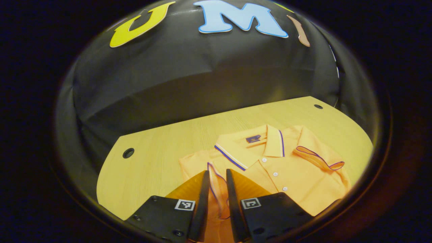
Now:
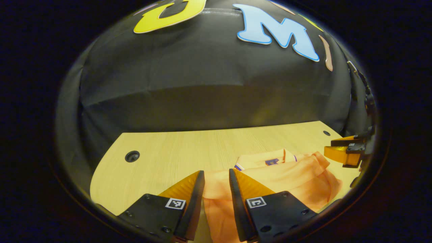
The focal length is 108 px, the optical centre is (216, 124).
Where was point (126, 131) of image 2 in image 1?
[122, 134]
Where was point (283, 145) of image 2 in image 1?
[267, 122]
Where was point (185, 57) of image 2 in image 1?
[157, 59]
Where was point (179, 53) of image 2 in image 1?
[151, 57]
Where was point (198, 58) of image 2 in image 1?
[168, 57]
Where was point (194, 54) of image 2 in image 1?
[164, 55]
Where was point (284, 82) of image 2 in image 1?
[256, 61]
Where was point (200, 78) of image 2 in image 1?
[173, 73]
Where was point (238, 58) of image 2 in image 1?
[203, 49]
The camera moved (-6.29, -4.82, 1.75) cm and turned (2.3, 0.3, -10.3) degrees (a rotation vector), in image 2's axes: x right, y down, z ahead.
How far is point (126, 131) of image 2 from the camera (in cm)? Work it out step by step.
Match in image 1: (122, 134)
Lens distortion: too large to triangulate
Estimated depth ≈ 37.6 cm
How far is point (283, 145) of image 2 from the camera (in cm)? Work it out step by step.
Match in image 1: (267, 122)
Lens distortion: too large to triangulate
Estimated depth ≈ 31.2 cm
